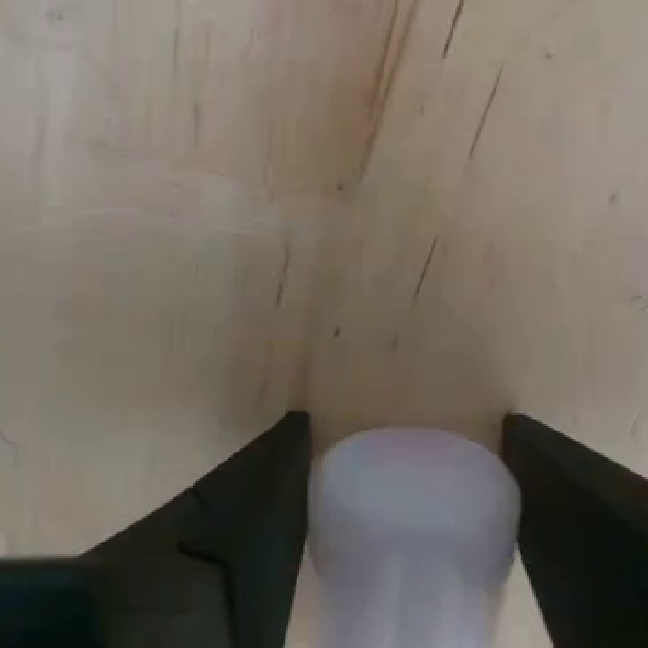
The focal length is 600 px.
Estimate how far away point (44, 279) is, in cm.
9.0
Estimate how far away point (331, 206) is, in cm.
8.8
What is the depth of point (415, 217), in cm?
8.9
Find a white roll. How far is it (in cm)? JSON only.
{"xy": [410, 533], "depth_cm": 8.2}
